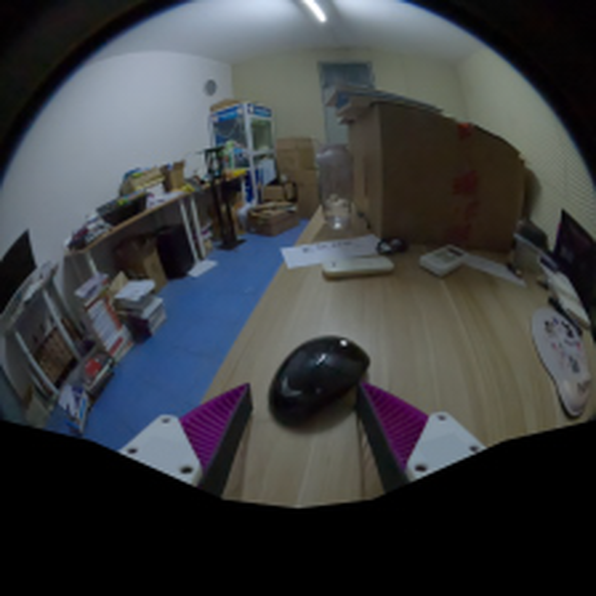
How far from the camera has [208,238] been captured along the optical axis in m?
2.43

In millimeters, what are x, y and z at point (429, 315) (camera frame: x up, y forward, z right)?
(-24, 279, 177)

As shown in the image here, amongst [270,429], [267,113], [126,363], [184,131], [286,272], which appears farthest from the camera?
[267,113]

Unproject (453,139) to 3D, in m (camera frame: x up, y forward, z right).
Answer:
(0.329, 0.309, 0.324)

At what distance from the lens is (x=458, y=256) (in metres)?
0.38

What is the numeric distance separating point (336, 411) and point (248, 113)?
358.8 cm

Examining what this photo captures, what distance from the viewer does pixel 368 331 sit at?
0.27 metres

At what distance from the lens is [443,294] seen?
1.028ft

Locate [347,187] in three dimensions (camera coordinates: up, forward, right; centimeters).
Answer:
(27.1, 52.3, 12.0)

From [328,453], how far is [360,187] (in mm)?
677

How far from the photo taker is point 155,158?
190.7cm

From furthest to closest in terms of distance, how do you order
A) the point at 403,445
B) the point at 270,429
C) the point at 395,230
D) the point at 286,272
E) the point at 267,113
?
the point at 267,113, the point at 395,230, the point at 286,272, the point at 270,429, the point at 403,445

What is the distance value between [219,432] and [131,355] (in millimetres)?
1564

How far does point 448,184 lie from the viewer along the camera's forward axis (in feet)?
1.22

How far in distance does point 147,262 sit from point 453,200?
2081 mm

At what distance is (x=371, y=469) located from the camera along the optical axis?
0.14 m

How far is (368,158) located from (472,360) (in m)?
0.49

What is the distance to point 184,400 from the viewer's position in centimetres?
95.7

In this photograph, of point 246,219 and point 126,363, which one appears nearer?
point 126,363

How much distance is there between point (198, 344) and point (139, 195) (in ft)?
4.26

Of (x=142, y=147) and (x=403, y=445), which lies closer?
(x=403, y=445)

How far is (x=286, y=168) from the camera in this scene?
9.879 ft

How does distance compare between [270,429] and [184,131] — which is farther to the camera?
[184,131]
